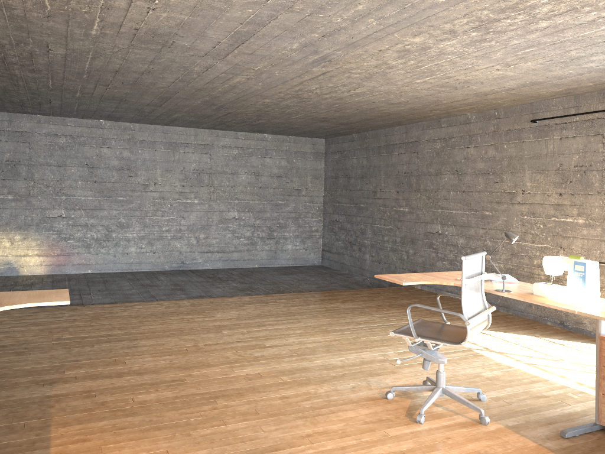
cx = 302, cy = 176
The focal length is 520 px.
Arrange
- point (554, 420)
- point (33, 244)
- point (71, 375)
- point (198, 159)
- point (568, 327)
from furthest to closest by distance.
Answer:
1. point (198, 159)
2. point (33, 244)
3. point (568, 327)
4. point (71, 375)
5. point (554, 420)

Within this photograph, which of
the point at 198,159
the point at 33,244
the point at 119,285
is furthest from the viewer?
the point at 198,159

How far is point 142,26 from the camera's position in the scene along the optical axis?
12.2 ft

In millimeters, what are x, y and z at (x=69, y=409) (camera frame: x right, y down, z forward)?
(-1422, 1425, 3183)

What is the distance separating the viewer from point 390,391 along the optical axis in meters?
3.51

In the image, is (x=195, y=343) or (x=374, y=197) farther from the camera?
(x=374, y=197)

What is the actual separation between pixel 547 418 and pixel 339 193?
23.1 ft

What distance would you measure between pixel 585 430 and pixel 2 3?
4436mm

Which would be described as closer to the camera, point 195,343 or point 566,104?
point 195,343

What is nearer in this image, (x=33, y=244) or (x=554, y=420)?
(x=554, y=420)

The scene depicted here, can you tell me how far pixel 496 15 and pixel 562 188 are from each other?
313cm

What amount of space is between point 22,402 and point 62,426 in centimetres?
50

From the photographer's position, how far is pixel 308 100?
252 inches

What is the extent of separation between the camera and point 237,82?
5502 millimetres

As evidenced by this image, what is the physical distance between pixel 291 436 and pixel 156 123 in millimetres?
7048

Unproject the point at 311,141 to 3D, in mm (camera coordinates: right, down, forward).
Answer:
(187, -710, 10663)

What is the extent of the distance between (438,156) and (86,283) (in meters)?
5.56

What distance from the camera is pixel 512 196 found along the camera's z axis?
6.31 meters

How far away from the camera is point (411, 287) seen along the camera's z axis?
7.89 metres

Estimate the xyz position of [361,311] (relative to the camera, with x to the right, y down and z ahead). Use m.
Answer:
(0.70, 1.59, 6.16)

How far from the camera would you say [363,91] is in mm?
5795

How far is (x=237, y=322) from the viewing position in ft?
17.9

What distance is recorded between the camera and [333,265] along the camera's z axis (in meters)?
10.2
